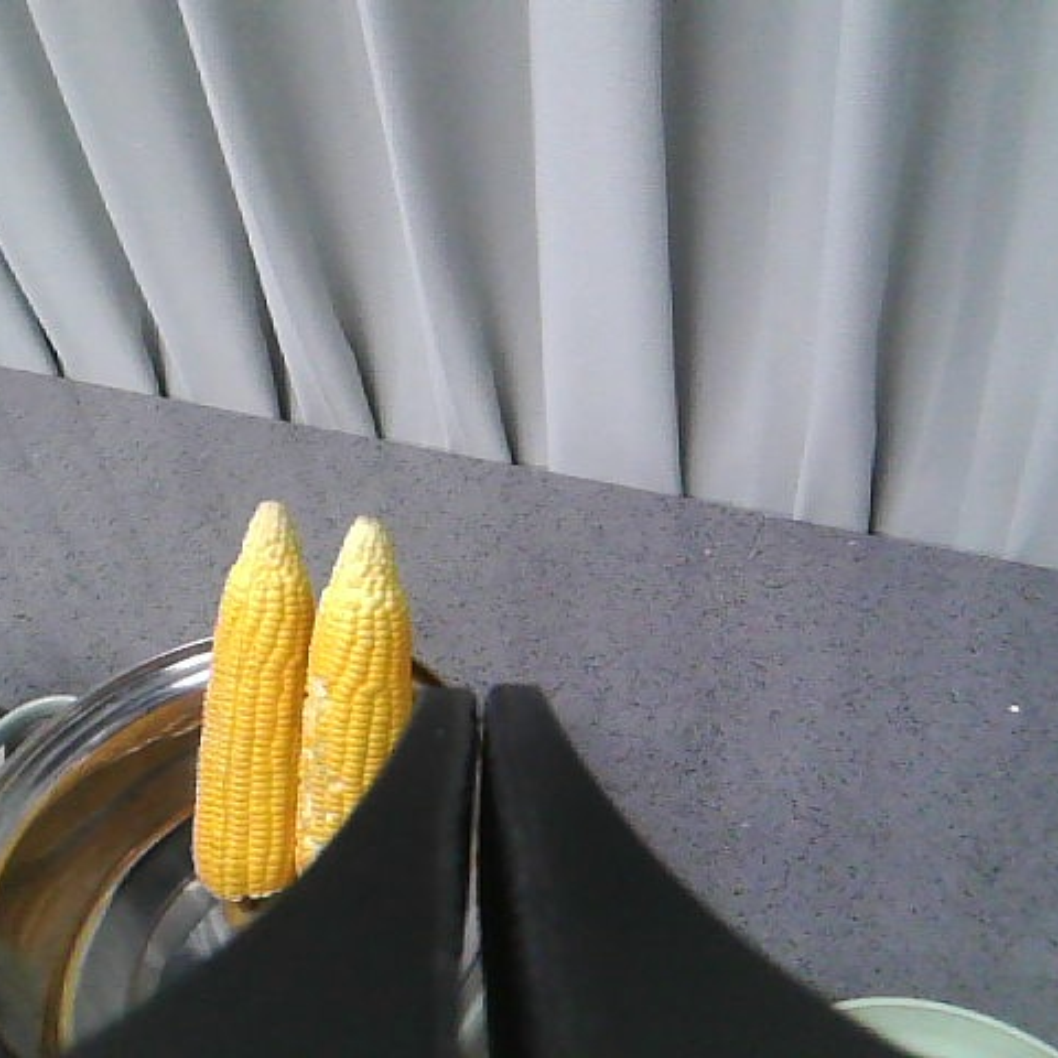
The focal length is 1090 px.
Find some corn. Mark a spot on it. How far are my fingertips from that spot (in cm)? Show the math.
Where the fingertips would meet: at (482, 767), depth ≈ 12.0 cm
Corn: at (250, 739), depth ≈ 48.0 cm
Forward = object depth - fingertip depth = 48.0 - 12.0 = 36.0 cm
Right of the fingertips ≈ -10.2 cm
Down from the fingertips ≈ 7.7 cm
Distance = √(forward² + right² + down²) = √(36.0² + (-10.2)² + 7.7²) = 38.2 cm
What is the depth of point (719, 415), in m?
0.72
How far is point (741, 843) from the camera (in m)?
0.56
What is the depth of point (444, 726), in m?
0.10
